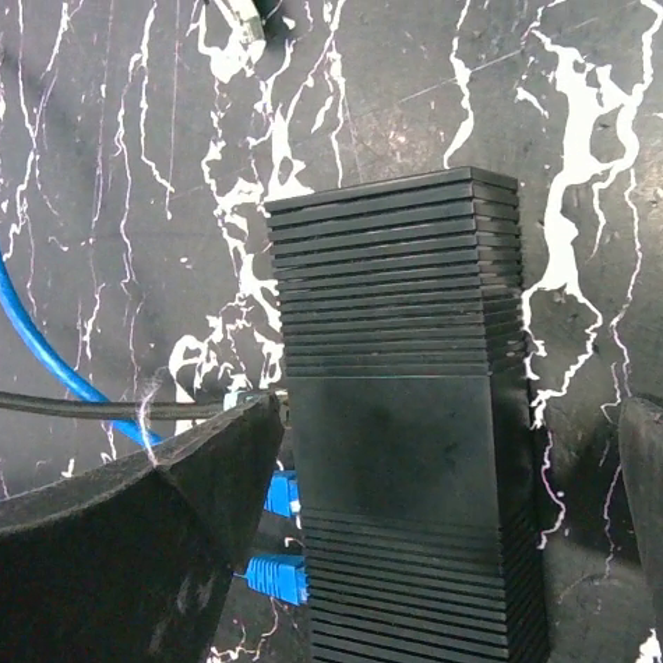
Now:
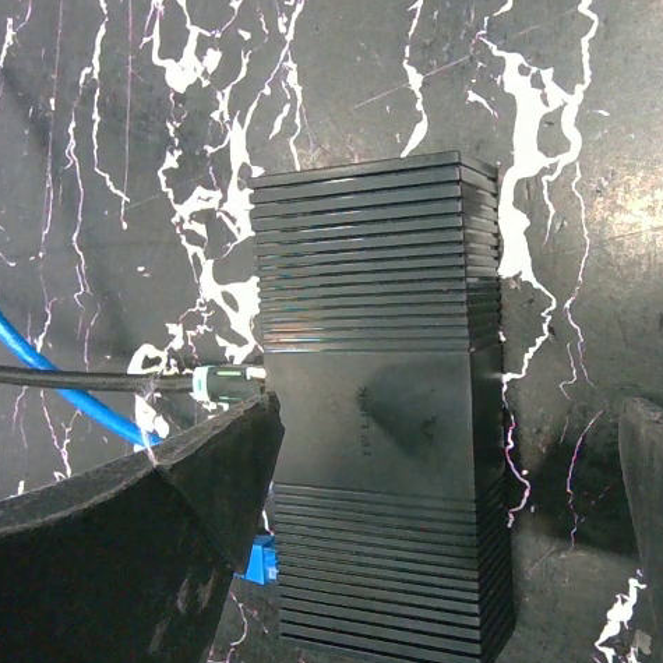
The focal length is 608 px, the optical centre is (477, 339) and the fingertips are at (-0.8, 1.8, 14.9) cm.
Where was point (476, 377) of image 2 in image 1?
[497, 399]
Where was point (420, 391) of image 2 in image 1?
[445, 412]
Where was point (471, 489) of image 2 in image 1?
[494, 511]
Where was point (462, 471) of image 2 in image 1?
[485, 493]
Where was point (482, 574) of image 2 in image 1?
[510, 601]
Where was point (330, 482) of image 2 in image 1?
[353, 506]
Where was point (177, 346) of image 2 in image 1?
[217, 339]
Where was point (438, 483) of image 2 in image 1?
[464, 507]
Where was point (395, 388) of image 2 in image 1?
[418, 409]
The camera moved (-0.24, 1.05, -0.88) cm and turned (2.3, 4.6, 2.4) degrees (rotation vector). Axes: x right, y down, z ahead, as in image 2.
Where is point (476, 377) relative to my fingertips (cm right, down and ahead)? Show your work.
Match in image 1: (497, 399)
Lens distortion: small
Corrected for the turn = (497, 399) rotated by (-2.3, -4.6, -2.4) degrees = (451, 424)
Parallax in y = 424 - 377 = 47 px
Pixels from centre = 424 - 339 = 85 px
Depth = (focal length × move down - pixels from centre × move ahead) / parallax = (608 × 1.05 - 85 × (-0.88)) / 47 = (638.4 - (-74.8)) / 47 = 713.2 / 47 = 15.2 cm
Right of the camera = (x - centre x) × depth / focal length = (476 - 477) × 15.2 / 608 = 0.0 cm
Down from the camera = (y - centre y) × depth / focal length = (377 - 339) × 15.2 / 608 = 1.0 cm
Offset = (right, down, depth) - fingertips = (0.0, 1.0, 15.2) - (-0.8, 1.8, 14.9) = (0.8, -0.8, 0.3) cm
Between the fingers? maybe
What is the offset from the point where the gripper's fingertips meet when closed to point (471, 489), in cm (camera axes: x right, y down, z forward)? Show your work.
Match in image 1: (494, 511)
Lens distortion: small
Corrected for the turn = (494, 511) rotated by (-2.3, -4.6, -2.4) degrees = (453, 538)
Parallax in y = 538 - 489 = 49 px
Pixels from centre = 538 - 339 = 199 px
Depth = (focal length × move down - pixels from centre × move ahead) / parallax = (608 × 1.05 - 199 × (-0.88)) / 49 = (638.4 - (-175.12)) / 49 = 813.52 / 49 = 16.6 cm
Right of the camera = (x - centre x) × depth / focal length = (471 - 477) × 16.6 / 608 = -0.2 cm
Down from the camera = (y - centre y) × depth / focal length = (489 - 339) × 16.6 / 608 = 4.1 cm
Offset = (right, down, depth) - fingertips = (-0.2, 4.1, 16.6) - (-0.8, 1.8, 14.9) = (0.6, 2.3, 1.7) cm
Between the fingers? no
